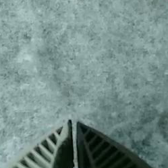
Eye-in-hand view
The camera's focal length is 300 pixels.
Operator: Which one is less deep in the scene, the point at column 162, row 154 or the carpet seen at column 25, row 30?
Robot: The point at column 162, row 154, by the look of it.
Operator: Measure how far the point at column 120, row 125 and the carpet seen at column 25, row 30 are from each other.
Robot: Estimated: 7.4 centimeters.
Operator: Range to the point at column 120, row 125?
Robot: Maybe 14.7 centimeters.
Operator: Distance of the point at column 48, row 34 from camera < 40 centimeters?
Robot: yes
